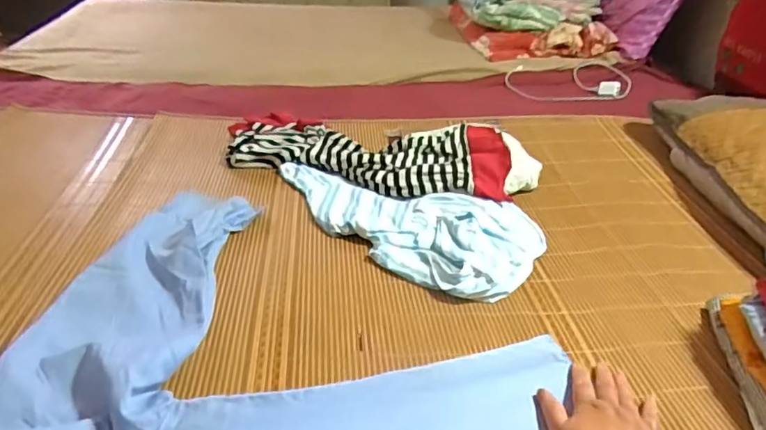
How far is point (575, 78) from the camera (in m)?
1.471
